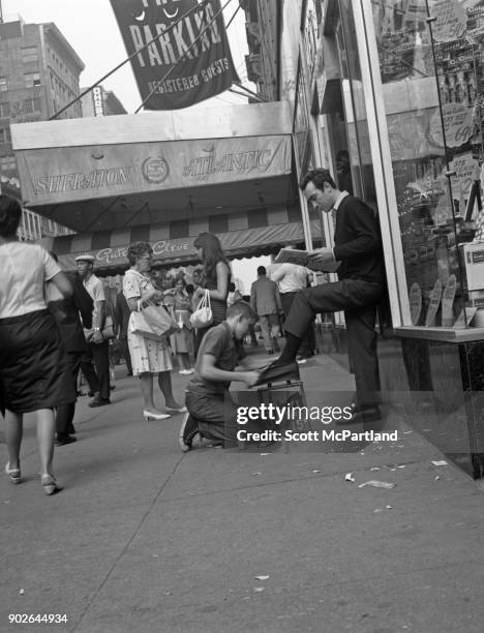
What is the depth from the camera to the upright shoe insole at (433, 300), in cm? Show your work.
Edge pixels: (438, 279), (430, 327)
Real span parallel to the image plane ≈ 28.7 cm
Span in the image = sqrt((438 - 430)^2 + (327 - 279)^2) = 49 px
Focal length ≈ 930 px
Distance = focal length * real span / span in the image = 930 * 28.7 / 49 = 544.7 cm
